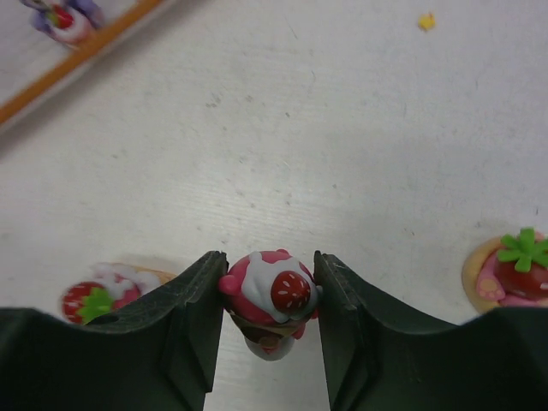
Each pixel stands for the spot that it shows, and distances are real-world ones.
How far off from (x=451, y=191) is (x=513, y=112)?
72 mm

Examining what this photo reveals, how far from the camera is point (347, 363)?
0.086m

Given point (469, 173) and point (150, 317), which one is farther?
point (469, 173)

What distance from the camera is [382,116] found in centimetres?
23.6

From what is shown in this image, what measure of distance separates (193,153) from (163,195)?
0.121 ft

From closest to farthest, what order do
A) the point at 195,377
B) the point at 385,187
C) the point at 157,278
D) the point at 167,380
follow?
the point at 167,380 → the point at 195,377 → the point at 157,278 → the point at 385,187

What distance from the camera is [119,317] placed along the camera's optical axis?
7.6 centimetres

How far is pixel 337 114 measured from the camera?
23.9 cm

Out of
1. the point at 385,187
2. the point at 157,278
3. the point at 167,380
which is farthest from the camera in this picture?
the point at 385,187

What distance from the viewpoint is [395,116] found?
0.771ft

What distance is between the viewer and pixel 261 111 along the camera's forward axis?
244 millimetres

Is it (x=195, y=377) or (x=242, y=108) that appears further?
(x=242, y=108)

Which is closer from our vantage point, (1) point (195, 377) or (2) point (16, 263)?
(1) point (195, 377)

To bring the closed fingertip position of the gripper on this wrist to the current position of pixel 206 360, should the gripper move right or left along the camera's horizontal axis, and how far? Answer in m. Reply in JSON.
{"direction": "left", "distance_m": 0.018}

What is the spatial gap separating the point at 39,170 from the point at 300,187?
19.5 centimetres

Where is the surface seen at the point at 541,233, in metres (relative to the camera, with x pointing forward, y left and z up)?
(0.211, -0.171, -0.018)

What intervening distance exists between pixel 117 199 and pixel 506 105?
28.0cm

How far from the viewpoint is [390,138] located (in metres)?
0.232

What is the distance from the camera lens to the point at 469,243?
0.703ft

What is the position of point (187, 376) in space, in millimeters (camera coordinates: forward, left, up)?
(86, 22, -44)

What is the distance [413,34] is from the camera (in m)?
0.246

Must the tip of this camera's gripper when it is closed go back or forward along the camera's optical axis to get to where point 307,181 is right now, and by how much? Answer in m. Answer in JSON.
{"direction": "forward", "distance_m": 0.082}

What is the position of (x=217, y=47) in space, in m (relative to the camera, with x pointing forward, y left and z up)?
(0.257, 0.042, 0.120)

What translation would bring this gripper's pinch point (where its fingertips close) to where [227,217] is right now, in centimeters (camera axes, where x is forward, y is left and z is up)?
(8.2, 2.8, 1.0)

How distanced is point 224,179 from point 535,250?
182 mm

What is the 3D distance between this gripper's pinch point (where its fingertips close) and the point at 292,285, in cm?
4.0
